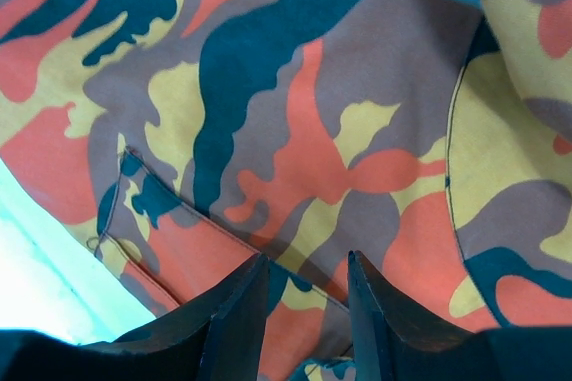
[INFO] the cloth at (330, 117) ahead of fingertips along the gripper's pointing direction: 0.08 m
